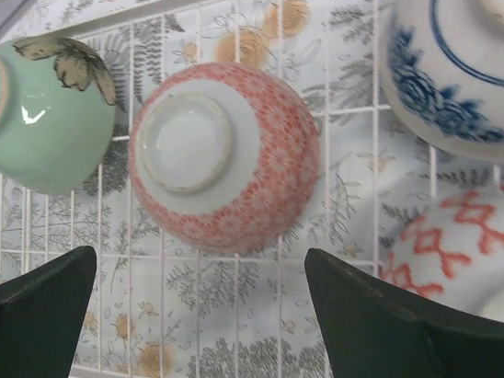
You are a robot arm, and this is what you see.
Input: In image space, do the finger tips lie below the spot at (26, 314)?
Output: No
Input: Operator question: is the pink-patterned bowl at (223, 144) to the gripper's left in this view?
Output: No
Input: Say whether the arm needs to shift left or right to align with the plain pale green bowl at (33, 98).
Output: Left
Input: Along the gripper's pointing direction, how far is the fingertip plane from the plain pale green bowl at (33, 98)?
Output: About 0.115 m
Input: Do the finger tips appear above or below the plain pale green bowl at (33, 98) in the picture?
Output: Below
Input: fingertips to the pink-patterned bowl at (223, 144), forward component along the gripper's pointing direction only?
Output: About 0.050 m
